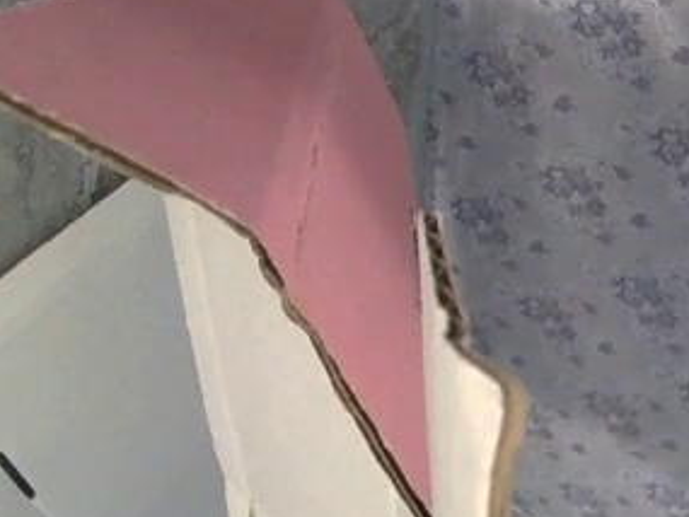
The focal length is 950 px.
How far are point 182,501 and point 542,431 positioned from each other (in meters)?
0.321

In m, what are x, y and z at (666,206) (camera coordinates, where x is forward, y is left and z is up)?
(0.558, -0.194, 0.031)

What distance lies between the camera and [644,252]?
1.927ft

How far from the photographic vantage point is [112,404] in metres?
0.464

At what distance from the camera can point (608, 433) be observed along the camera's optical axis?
70.1cm

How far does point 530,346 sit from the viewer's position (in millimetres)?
705

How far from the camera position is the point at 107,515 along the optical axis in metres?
0.495

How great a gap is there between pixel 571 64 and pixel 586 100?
0.93 inches

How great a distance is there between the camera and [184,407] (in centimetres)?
51.0

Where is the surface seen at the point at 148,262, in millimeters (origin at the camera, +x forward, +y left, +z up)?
(444, 88, -2)

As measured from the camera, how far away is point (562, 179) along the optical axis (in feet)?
1.968

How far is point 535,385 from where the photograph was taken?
2.380 ft

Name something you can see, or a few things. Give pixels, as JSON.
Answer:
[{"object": "pink panel", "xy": [233, 90]}]
